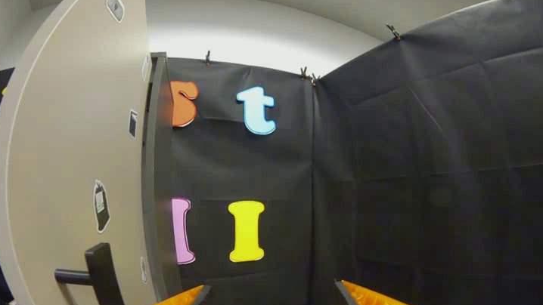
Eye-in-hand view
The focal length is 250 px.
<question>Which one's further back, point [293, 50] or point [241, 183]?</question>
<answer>point [293, 50]</answer>
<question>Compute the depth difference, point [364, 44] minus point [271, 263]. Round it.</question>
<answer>76 cm</answer>
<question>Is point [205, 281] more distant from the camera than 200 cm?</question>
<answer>no</answer>
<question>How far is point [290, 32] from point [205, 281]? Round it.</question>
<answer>177 cm</answer>
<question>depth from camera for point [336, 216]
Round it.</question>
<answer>103 cm</answer>
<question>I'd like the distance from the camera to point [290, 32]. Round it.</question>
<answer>150 cm</answer>
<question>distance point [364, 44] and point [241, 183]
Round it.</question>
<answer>172 cm</answer>
